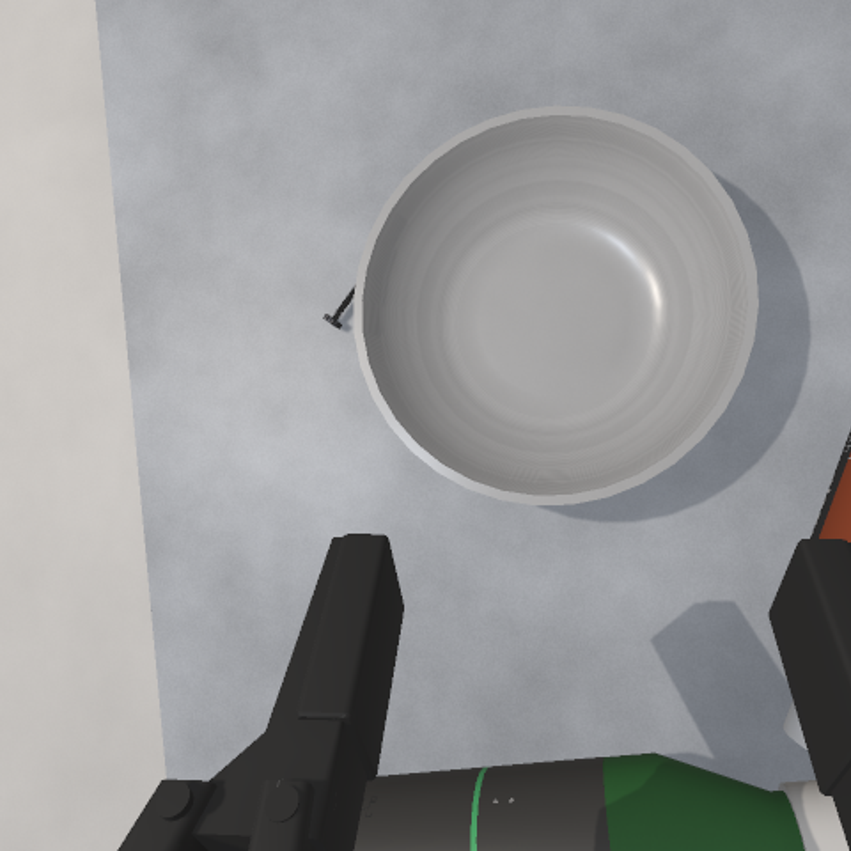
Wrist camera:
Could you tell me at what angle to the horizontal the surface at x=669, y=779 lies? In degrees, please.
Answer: 74
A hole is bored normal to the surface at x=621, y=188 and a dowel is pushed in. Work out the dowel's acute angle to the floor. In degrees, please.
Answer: 47
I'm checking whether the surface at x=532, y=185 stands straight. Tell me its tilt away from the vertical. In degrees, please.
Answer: 50
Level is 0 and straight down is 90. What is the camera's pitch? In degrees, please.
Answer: 74
